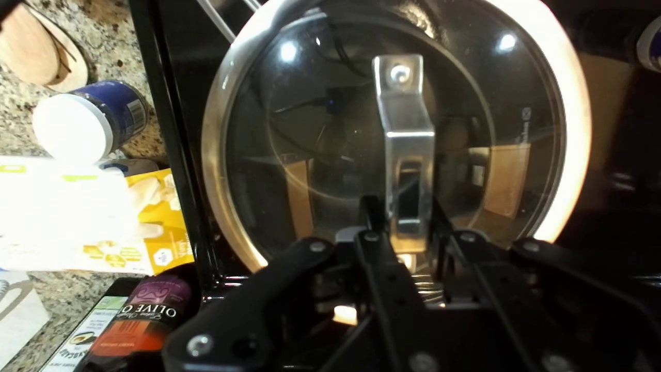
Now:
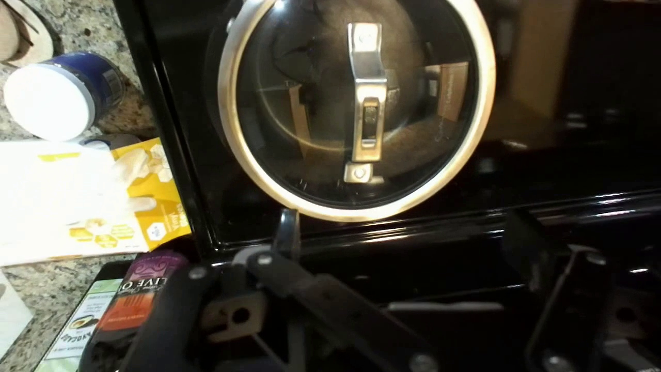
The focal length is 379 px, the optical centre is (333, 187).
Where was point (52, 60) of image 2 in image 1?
[83, 89]
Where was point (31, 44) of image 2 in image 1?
[69, 71]
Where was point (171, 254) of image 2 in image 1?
[174, 280]
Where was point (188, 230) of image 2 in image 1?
[192, 259]
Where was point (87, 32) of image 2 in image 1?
[119, 63]
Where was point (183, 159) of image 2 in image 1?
[192, 192]
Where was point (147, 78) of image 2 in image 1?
[163, 113]
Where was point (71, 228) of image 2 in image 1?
[84, 245]
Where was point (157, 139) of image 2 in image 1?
[169, 170]
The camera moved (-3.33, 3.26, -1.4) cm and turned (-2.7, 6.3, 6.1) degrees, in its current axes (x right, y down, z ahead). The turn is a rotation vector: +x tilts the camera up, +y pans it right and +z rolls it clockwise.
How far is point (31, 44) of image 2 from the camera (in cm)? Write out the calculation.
Match in image 1: (69, 71)
Lens distortion: small
Corrected for the turn = (69, 71) rotated by (2.7, -6.3, -6.1) degrees = (-17, 74)
Disparity in x = -17 - 31 = -48 px
Pixels from centre = -17 - 333 = -350 px
Depth = (focal length · move right - pixels from centre · move ahead) / disparity = (379 · (-3.33) - (-350) · (-1.4)) / (-48) = (-1262.07 - 490) / (-48) = -1752.07 / (-48) = 36.5 cm
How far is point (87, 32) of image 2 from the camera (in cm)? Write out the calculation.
Match in image 1: (119, 63)
Lens distortion: small
Corrected for the turn = (119, 63) rotated by (2.7, -6.3, -6.1) degrees = (42, 61)
Disparity in x = 42 - 87 = -45 px
Pixels from centre = 42 - 333 = -291 px
Depth = (focal length · move right - pixels from centre · move ahead) / disparity = (379 · (-3.33) - (-291) · (-1.4)) / (-45) = (-1262.07 - 407.4) / (-45) = -1669.47 / (-45) = 37.1 cm
